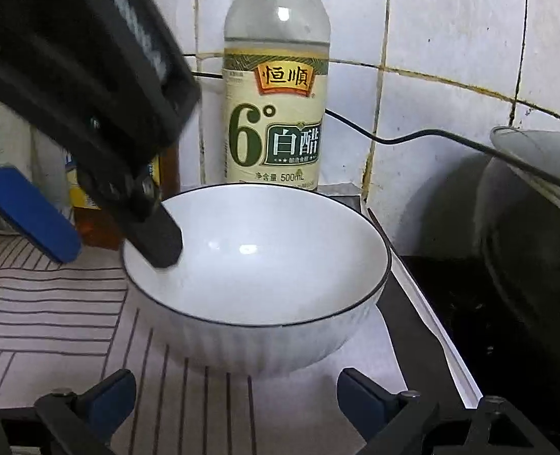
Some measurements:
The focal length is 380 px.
In camera coordinates, the point at 324,206 has a depth of 0.203m.
Going straight from the point at 324,206 to the point at 484,248 covers 0.119m.
For the point at 52,371 versus the point at 283,187, closer to the camera is the point at 52,371.
The estimated depth of the point at 229,160 from the camera is 0.236m.
The distance from the camera to the point at 484,248 is 0.228m.
The depth at the point at 12,292 is 0.200m.
